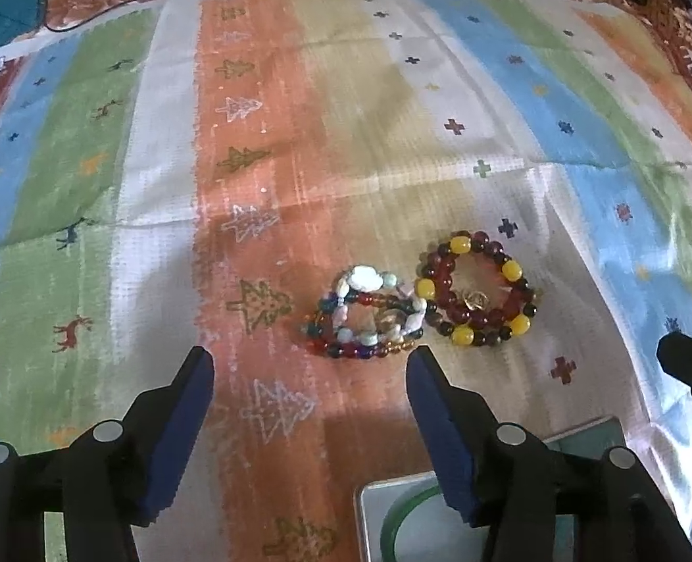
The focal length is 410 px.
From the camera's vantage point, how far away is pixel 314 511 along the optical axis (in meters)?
0.20

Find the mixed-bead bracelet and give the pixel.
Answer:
[364, 316]

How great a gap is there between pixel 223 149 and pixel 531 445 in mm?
316

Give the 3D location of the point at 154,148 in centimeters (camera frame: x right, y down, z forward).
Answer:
(-16.7, -11.5, 31.1)

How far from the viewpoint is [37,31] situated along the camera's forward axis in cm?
42.4

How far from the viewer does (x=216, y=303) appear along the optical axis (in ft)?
0.83

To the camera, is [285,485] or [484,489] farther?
[285,485]

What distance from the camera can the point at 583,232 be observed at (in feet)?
0.98

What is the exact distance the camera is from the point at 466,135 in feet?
1.10

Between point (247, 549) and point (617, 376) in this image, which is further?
point (617, 376)

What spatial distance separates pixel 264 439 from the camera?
21.4cm

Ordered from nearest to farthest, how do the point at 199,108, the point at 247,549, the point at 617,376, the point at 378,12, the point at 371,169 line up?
the point at 247,549 < the point at 617,376 < the point at 371,169 < the point at 199,108 < the point at 378,12

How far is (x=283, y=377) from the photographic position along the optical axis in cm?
23.6

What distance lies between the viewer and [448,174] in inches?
12.33

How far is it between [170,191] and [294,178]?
3.94 inches

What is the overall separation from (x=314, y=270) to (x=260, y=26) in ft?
1.11

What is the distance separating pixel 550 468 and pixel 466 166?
28.8 cm

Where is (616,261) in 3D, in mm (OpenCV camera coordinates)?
(233, -13, 290)
